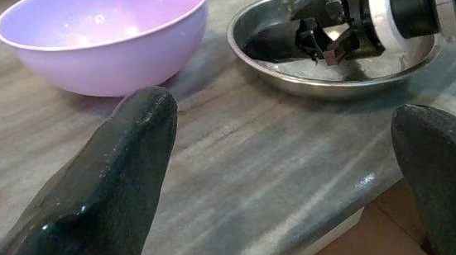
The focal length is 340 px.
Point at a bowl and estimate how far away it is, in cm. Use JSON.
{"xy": [112, 33], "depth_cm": 29.3}
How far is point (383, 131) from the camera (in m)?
0.208
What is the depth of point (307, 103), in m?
0.233
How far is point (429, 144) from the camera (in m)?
0.082
